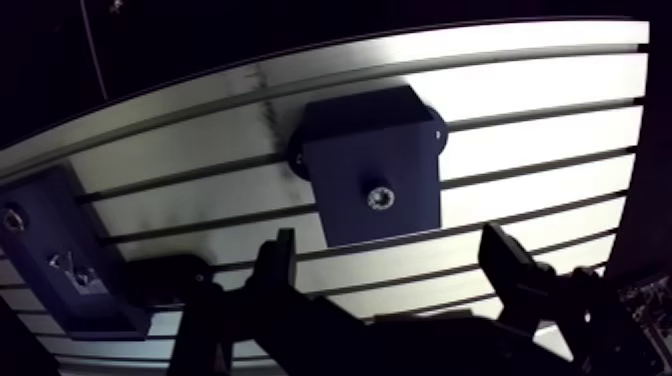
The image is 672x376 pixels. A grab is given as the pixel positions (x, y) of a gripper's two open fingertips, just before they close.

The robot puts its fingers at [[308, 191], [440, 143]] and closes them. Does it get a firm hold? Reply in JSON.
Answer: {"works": true}

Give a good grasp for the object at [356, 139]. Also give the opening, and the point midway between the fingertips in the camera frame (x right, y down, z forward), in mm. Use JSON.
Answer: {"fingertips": [[303, 181], [441, 157]], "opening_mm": 90, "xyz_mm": [33, -14, 242]}

